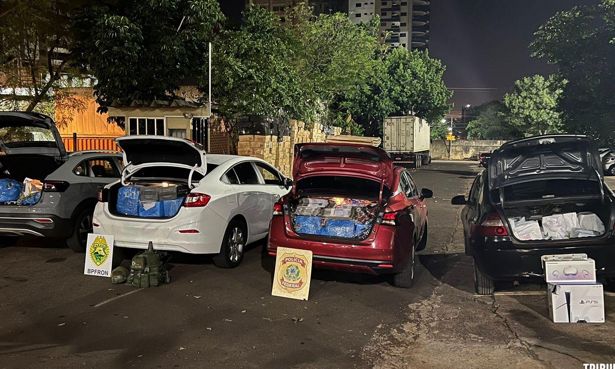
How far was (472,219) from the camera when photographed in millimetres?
6877

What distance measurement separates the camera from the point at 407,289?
678 cm

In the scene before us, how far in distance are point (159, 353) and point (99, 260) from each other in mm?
2971

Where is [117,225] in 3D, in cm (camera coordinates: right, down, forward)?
(-263, 56, 719)

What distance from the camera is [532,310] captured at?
5833 millimetres

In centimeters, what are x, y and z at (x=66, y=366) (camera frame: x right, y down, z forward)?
(-200, 151, 430)

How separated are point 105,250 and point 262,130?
42.8 ft

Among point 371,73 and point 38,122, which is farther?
point 371,73

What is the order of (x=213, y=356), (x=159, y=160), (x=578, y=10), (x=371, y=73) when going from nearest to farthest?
(x=213, y=356)
(x=159, y=160)
(x=578, y=10)
(x=371, y=73)

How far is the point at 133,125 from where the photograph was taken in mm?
16237

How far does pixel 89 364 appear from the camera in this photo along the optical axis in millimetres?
4365

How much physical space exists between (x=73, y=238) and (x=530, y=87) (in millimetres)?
72130

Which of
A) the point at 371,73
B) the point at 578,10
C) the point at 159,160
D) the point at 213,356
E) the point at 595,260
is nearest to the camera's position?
the point at 213,356

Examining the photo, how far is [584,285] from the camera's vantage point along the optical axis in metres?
5.32

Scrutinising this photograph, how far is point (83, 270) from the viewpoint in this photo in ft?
24.6

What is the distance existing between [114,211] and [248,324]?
10.3 feet

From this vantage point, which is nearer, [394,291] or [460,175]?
[394,291]

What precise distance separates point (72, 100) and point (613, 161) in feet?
90.1

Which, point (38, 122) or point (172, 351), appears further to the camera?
point (38, 122)

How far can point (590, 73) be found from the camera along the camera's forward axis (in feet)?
96.6

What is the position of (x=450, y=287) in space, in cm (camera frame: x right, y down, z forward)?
(190, 136, 693)

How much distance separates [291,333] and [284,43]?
71.8 ft

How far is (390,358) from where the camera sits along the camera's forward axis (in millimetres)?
4583
